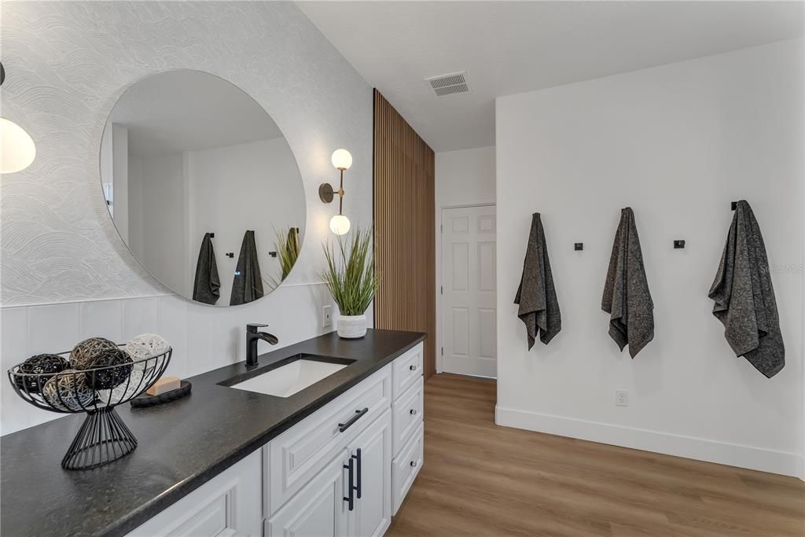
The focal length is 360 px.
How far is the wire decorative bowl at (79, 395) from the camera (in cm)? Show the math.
Edge pixels: (7, 372), (165, 372)
Physical size: about 32.1 cm
Size in the image = 165 - 7 = 158 px
Depth = focal length * physical size / size in the image = 360 * 32.1 / 158 = 73.1 cm
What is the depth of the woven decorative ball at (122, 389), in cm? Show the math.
Edge pixels: (102, 401), (144, 368)
Physical size: about 11.7 cm
Size in the image = sqrt((144 - 102)^2 + (401 - 368)^2) = 53 px
Depth = focal length * physical size / size in the image = 360 * 11.7 / 53 = 79.5 cm
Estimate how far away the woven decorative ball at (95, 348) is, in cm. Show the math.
Edge pixels: (71, 366), (112, 341)
Physical size: about 9.7 cm
Size in the image = sqrt((112 - 71)^2 + (366 - 341)^2) = 48 px
Depth = focal length * physical size / size in the image = 360 * 9.7 / 48 = 72.7 cm
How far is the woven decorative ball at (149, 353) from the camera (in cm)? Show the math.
Edge pixels: (133, 361), (164, 338)
Physical size: about 9.3 cm
Size in the image = sqrt((164 - 133)^2 + (361 - 338)^2) = 39 px
Depth = focal length * physical size / size in the image = 360 * 9.3 / 39 = 85.8 cm
